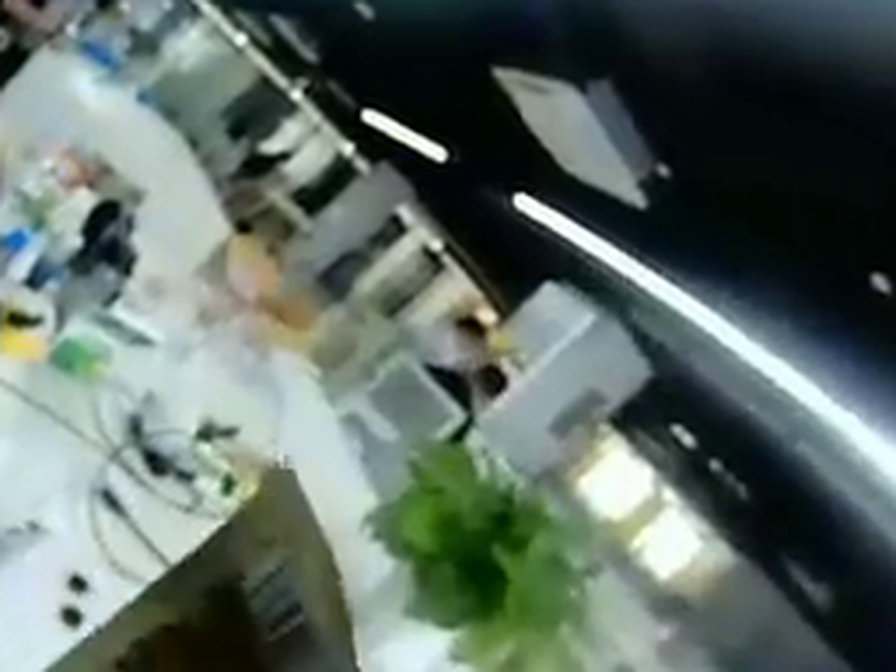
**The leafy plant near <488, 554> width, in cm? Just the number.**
20.8

